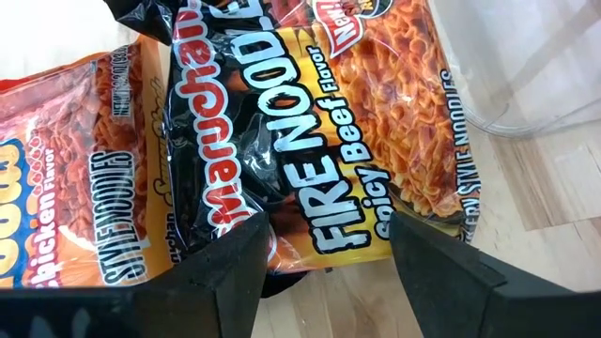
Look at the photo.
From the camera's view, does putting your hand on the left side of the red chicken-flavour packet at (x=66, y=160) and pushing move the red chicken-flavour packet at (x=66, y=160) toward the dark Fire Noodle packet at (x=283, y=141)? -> yes
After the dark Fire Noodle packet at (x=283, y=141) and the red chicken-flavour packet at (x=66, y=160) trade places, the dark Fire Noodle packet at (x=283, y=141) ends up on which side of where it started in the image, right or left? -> left
